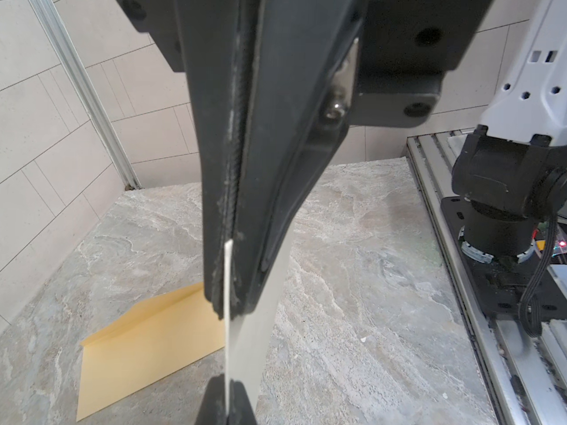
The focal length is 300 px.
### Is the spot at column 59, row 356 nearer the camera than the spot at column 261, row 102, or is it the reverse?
the spot at column 261, row 102

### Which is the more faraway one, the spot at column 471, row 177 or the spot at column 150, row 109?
the spot at column 150, row 109

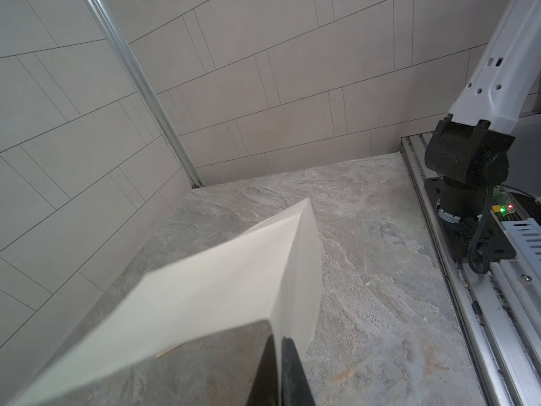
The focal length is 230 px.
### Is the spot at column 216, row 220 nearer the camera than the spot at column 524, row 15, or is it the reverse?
the spot at column 524, row 15

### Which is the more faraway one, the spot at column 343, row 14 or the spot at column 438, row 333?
the spot at column 343, row 14

